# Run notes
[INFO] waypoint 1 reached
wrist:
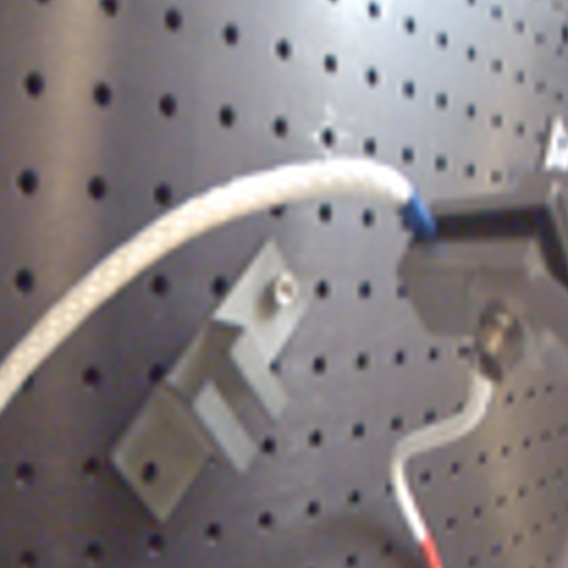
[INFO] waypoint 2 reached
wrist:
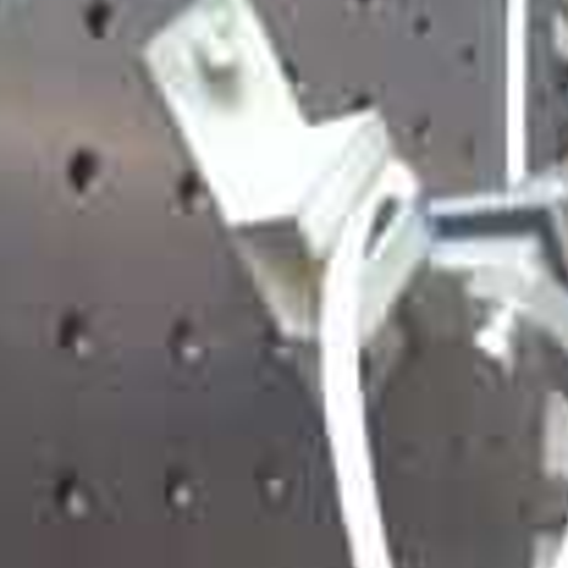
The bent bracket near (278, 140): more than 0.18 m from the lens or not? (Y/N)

N

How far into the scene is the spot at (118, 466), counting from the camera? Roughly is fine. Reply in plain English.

Relative to the camera, the spot at (118, 466) sits at a depth of 0.12 m.

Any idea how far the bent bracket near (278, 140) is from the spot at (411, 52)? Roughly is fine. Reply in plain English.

The actual distance between the bent bracket near (278, 140) and the spot at (411, 52) is close to 0.06 m.

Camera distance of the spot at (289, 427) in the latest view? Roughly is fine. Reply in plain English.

The scene depth at the spot at (289, 427) in the latest view is 0.14 m.

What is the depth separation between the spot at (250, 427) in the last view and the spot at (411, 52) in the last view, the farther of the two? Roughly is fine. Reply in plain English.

The spot at (411, 52) in the last view sits deeper in the scene than the spot at (250, 427) in the last view, by 0.03 m.

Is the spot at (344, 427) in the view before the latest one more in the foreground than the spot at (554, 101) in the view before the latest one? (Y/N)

Y

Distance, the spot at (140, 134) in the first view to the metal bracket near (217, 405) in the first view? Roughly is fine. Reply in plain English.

distance from the spot at (140, 134) in the first view to the metal bracket near (217, 405) in the first view is roughly 0.08 m

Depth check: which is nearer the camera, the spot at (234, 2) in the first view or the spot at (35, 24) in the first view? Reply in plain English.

Comparing how far the spot at (234, 2) in the first view and the spot at (35, 24) in the first view are from the camera, the nearer is the spot at (35, 24) in the first view.

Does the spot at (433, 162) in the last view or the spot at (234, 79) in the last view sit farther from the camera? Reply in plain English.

Of the spot at (433, 162) in the last view and the spot at (234, 79) in the last view, the one sitting further away is the spot at (433, 162) in the last view.

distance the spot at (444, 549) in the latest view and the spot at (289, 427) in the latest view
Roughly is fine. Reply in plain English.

The direct distance between the spot at (444, 549) in the latest view and the spot at (289, 427) in the latest view works out to 0.07 m.

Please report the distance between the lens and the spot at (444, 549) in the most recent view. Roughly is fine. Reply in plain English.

The distance between the lens and the spot at (444, 549) in the most recent view is 0.18 m.

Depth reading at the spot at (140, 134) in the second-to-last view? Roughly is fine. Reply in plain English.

The camera is separated from the spot at (140, 134) in the second-to-last view by 0.20 m.

